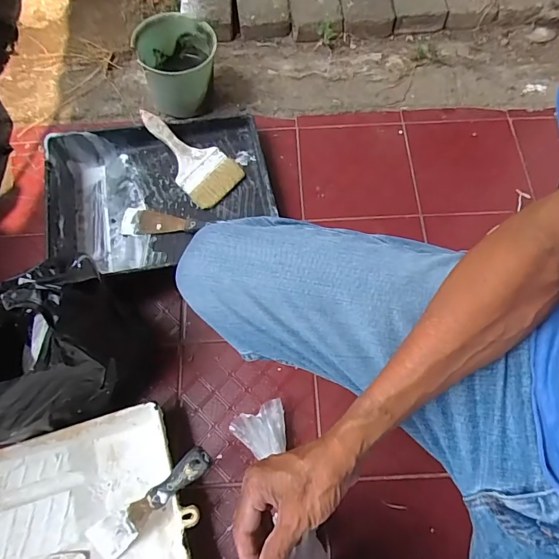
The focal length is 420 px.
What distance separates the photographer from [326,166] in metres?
0.76

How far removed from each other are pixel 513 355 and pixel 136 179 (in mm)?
629

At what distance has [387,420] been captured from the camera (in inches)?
12.59

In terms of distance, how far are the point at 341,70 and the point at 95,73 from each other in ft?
1.64

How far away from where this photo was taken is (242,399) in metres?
0.61

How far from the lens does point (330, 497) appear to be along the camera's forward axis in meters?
0.31

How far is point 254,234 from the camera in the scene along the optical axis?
40.1 centimetres

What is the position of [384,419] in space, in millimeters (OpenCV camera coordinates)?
(80, 107, 319)

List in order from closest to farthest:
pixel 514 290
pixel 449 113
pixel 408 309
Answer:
pixel 514 290 < pixel 408 309 < pixel 449 113

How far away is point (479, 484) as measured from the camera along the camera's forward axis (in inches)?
13.70

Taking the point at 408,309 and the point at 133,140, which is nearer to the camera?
the point at 408,309

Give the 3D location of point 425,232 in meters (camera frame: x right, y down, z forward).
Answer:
(0.249, -0.080, 0.711)

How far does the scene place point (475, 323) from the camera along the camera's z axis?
12.08 inches

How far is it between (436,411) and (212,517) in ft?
1.21

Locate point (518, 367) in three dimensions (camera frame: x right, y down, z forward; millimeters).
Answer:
(191, 70, 332)

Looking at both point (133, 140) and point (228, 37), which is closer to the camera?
point (133, 140)

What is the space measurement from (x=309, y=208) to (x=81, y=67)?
1.893 ft

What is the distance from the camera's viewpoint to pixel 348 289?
367 mm

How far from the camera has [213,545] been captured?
0.54 m

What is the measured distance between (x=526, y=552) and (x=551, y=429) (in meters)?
0.10

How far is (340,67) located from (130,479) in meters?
0.83

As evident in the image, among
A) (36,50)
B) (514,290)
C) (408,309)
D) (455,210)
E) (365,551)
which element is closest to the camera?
(514,290)

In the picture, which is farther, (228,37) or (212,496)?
(228,37)
